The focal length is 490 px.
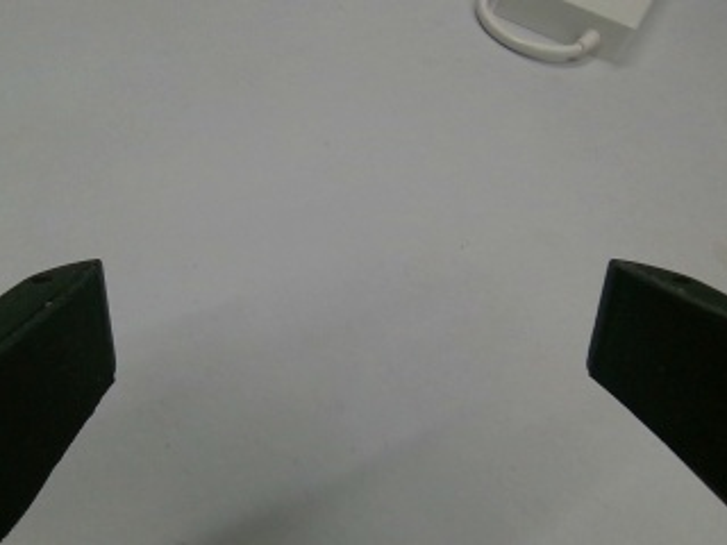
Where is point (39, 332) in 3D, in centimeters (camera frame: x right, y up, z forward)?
(-4.6, -0.9, 6.6)

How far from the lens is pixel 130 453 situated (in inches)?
5.48

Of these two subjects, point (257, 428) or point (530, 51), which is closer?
point (257, 428)

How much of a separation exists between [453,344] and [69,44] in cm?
23.9

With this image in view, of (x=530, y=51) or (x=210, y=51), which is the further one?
(x=530, y=51)

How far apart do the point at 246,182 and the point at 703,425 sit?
175mm

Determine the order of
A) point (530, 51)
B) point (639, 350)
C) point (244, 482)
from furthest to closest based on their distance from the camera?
point (530, 51), point (244, 482), point (639, 350)

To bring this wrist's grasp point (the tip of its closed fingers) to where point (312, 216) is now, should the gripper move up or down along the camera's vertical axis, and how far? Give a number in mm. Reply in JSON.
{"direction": "up", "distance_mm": 25}

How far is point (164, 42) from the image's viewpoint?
25.5 cm

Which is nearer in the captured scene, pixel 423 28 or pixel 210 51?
pixel 210 51

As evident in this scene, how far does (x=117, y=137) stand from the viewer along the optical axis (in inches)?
8.19

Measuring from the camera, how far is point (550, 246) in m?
0.220

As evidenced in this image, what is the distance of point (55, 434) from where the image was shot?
0.235 ft

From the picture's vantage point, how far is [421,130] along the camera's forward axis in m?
0.250

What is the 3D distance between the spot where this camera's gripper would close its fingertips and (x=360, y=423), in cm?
6.6

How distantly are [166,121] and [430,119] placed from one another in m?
0.130

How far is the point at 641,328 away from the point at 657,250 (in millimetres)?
166

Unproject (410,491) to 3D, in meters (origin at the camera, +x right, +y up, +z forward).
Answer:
(0.014, -0.066, 0.150)

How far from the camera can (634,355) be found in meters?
0.090

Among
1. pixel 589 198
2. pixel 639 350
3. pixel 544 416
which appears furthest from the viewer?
pixel 589 198

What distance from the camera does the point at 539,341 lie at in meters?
0.191

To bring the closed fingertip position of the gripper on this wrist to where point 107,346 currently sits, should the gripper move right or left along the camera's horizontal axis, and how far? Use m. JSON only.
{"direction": "left", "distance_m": 0.046}

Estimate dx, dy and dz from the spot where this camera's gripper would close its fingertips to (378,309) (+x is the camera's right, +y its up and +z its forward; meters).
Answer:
(0.006, -0.012, 0.072)

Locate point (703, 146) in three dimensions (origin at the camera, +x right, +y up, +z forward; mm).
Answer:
(187, 70, 289)

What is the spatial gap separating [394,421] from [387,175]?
0.113 metres

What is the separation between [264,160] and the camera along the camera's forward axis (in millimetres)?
217
